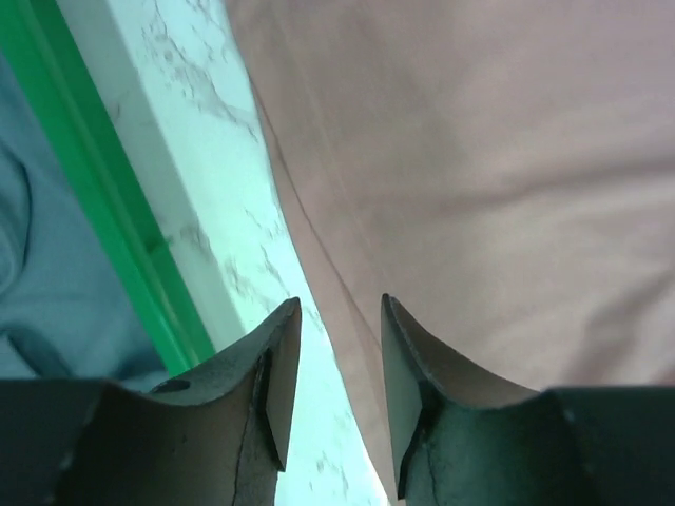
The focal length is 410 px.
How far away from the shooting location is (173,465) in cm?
5.0

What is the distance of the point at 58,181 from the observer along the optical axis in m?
0.209

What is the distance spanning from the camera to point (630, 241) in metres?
0.252

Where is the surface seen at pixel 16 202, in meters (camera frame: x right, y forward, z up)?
(-0.172, 0.215, 0.027)

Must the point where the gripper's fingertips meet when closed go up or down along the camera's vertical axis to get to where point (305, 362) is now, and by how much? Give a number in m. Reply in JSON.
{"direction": "down", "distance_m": 0.052}

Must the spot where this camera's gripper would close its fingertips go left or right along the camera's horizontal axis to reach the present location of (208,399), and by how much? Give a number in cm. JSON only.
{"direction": "left", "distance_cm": 1.8}

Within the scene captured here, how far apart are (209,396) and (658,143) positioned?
273mm

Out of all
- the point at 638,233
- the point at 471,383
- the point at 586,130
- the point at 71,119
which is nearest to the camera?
the point at 471,383

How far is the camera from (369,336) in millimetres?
269

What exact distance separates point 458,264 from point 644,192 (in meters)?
0.116

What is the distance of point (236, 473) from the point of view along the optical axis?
0.221 feet

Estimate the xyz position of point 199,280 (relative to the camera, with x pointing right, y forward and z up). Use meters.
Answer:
(-0.087, 0.249, -0.016)

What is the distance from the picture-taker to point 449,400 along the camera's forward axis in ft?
0.201

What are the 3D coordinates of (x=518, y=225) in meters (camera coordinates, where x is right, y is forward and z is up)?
(0.104, 0.245, 0.018)

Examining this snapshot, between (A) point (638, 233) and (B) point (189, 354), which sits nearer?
(B) point (189, 354)

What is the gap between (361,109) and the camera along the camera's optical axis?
21.8 centimetres

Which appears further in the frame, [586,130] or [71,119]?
[586,130]

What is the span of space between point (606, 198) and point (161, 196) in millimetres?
257

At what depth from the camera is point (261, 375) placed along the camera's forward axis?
8.5 cm

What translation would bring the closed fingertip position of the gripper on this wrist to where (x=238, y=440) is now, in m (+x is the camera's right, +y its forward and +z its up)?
(-0.015, -0.084, -0.011)

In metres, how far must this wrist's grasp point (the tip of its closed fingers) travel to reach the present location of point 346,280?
0.104

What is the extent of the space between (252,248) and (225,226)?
0.020 meters

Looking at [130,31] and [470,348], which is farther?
[470,348]

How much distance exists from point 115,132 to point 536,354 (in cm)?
29.1

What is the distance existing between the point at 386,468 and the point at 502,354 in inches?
4.92

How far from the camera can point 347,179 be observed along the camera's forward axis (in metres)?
0.231

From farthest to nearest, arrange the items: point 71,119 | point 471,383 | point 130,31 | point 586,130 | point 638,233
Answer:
1. point 638,233
2. point 586,130
3. point 130,31
4. point 71,119
5. point 471,383
